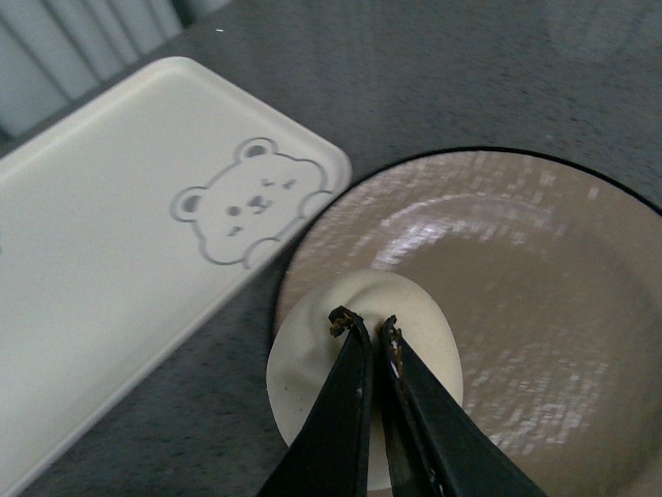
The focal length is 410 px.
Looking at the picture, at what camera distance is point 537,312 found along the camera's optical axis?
0.228 meters

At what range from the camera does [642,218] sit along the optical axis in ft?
0.722

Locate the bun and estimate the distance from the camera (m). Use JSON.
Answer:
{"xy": [306, 363], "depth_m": 0.104}

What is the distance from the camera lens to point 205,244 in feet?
1.014

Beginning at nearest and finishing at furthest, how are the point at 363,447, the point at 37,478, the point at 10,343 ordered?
1. the point at 363,447
2. the point at 37,478
3. the point at 10,343

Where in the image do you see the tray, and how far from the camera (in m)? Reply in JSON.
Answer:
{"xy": [103, 259], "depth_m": 0.314}

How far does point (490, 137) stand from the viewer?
325 millimetres

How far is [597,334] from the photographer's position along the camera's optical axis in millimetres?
215

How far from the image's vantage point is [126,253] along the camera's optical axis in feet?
1.031

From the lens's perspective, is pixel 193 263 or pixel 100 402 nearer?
pixel 100 402

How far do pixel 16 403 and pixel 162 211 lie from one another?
0.161m

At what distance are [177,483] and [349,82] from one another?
345mm

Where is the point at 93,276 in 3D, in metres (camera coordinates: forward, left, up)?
(0.306, 0.177, -0.017)

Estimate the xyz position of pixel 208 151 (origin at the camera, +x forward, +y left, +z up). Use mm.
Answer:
(363, 108, 91)

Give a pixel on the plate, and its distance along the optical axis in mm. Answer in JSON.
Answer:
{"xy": [538, 310], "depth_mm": 228}

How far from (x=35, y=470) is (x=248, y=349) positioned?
134 mm

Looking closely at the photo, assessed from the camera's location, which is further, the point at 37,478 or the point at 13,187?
the point at 13,187

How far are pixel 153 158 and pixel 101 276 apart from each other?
12.0 centimetres

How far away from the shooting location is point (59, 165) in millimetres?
377

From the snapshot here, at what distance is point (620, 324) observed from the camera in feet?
0.700
